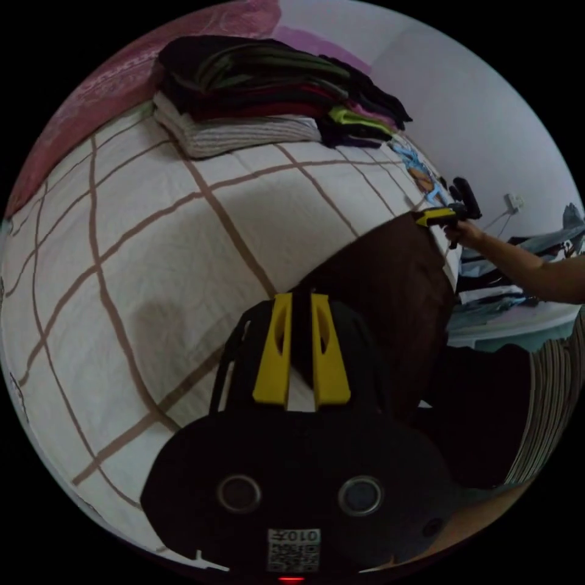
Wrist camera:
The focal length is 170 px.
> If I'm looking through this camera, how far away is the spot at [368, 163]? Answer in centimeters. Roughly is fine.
47 centimeters or so.
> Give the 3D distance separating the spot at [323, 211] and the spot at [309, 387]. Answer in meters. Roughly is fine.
The distance is about 0.32 meters.
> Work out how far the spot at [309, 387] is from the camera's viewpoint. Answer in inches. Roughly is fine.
Maybe 9 inches.
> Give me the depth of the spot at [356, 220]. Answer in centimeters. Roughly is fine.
Close to 34 centimeters.
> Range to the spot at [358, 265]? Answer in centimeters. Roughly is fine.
I'd say 30 centimeters.
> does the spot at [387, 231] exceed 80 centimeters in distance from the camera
Nope
